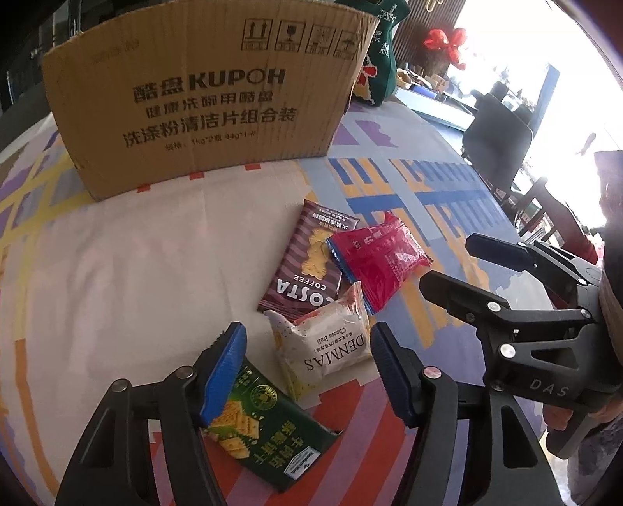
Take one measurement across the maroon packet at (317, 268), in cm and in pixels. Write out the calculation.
True span ≈ 3.9 cm
Edges: (284, 253), (340, 278)
Span in the image = √((340 - 284)² + (278 - 253)²) = 61 px
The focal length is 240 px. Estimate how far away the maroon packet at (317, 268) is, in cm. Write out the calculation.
Distance = focal length · true span / span in the image = 240 · 3.9 / 61 = 15.3 cm
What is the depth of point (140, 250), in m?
0.139
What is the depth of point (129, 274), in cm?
12.9
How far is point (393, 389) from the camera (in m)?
0.078
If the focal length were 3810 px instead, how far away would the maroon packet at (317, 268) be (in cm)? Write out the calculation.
Distance = focal length · true span / span in the image = 3810 · 3.9 / 61 = 243.6 cm
